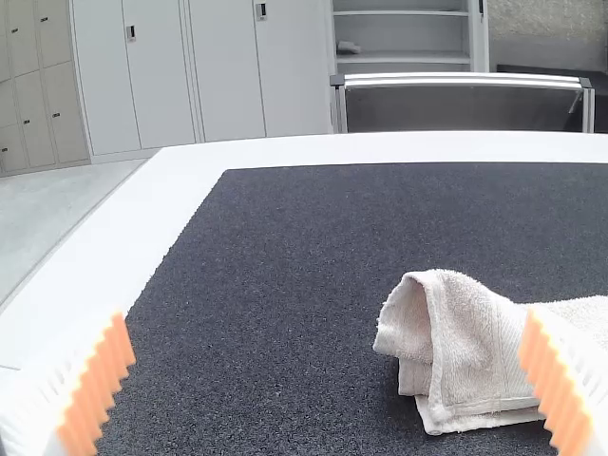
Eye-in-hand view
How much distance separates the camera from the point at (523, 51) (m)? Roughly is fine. About 3.81 metres from the camera.
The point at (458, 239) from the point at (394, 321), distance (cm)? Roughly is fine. About 28 centimetres apart.
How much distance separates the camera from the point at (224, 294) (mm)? Estimated at 533 millimetres.
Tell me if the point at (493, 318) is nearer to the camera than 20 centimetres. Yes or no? no
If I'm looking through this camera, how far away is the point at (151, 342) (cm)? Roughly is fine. Somewhere near 46 centimetres.
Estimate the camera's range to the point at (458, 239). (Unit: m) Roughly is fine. I'd say 0.61 metres.
